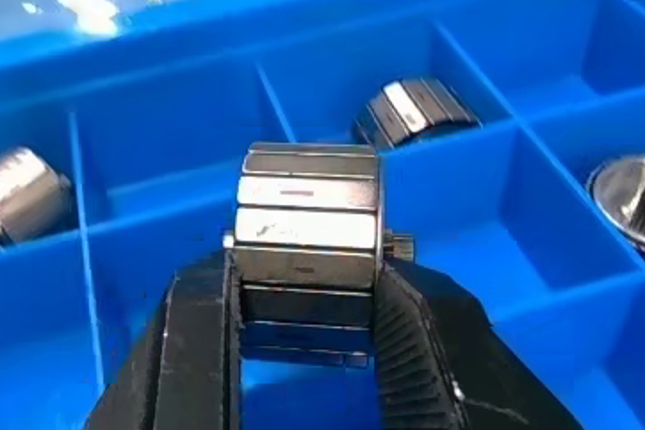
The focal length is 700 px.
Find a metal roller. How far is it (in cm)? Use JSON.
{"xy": [310, 213], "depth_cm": 9.7}
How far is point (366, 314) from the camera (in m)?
0.099
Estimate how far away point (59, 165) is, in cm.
18.0
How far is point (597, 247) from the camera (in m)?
0.144
